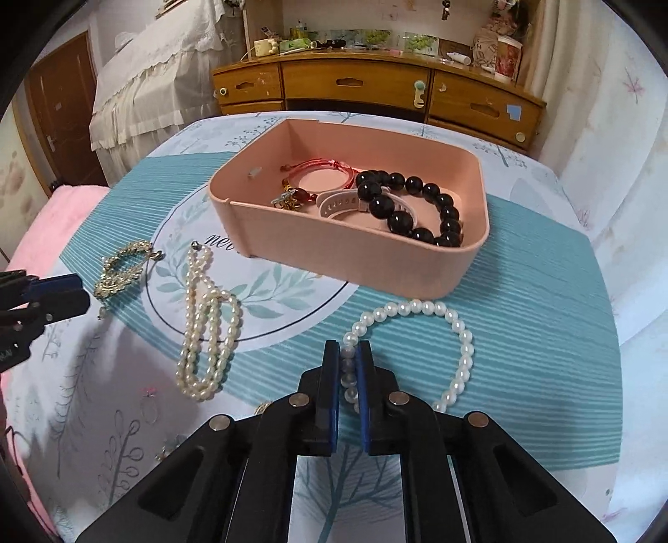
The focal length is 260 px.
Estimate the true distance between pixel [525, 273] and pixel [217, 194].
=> 231 millimeters
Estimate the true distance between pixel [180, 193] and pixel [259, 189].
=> 117 millimeters
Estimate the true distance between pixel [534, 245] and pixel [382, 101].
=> 719 millimeters
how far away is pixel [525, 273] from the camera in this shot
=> 161 millimeters
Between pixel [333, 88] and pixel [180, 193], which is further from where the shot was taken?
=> Pixel [333, 88]
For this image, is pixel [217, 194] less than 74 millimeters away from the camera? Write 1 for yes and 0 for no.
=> 0
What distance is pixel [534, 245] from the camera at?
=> 177 millimeters
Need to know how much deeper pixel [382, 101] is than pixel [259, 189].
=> 446 millimeters
